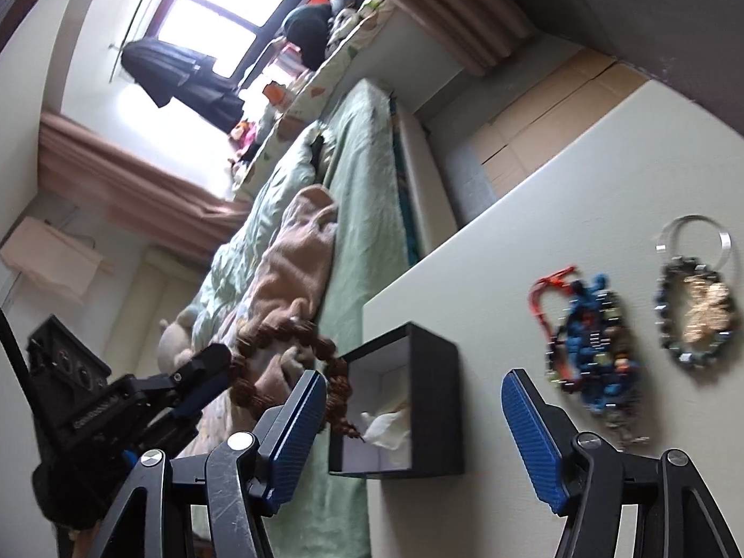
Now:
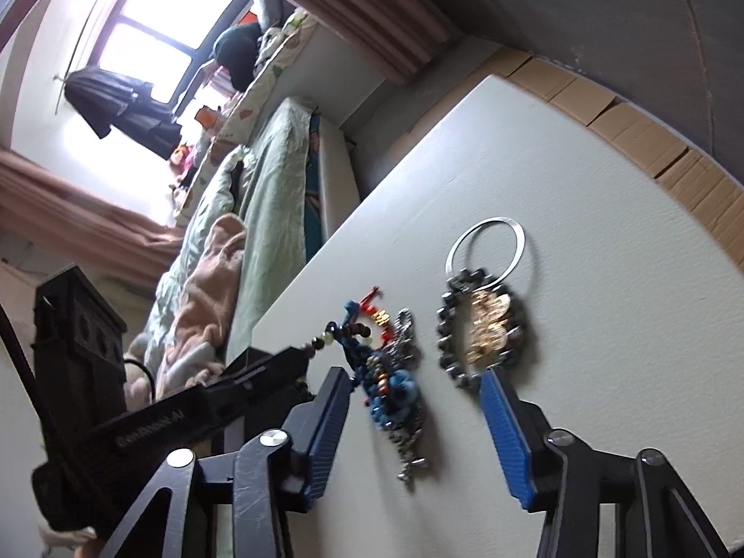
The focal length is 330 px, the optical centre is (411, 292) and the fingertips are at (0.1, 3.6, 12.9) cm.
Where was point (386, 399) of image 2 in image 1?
[623, 375]
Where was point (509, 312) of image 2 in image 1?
[727, 298]
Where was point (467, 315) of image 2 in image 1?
[681, 299]
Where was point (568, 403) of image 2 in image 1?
out of view
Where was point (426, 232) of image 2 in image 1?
[621, 218]
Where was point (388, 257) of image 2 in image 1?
[578, 237]
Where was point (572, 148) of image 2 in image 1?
out of view
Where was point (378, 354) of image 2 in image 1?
[591, 330]
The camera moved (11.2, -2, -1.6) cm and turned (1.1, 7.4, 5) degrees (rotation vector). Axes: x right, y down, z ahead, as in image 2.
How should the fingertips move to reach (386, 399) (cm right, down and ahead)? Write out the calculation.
In image 1: (623, 375)
Lens distortion: too large to triangulate
Estimated depth: about 18.4 cm
Right of the camera: about -1.5 cm
Down from the camera: about 6.2 cm
From the fingertips = (right, down, depth) - fingertips = (-1.5, 6.2, 18.4) - (0.1, 3.6, 12.9) = (-1.6, 2.6, 5.5) cm
Between the fingers? no
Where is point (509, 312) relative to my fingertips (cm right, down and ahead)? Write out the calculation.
In image 1: (727, 298)
Lens distortion: too large to triangulate
Estimated depth: about 15.8 cm
Right of the camera: about 4.9 cm
Down from the camera: about 1.0 cm
From the fingertips = (right, down, depth) - fingertips = (4.9, 1.0, 15.8) - (0.1, 3.6, 12.9) = (4.8, -2.6, 2.9) cm
Between the fingers? no
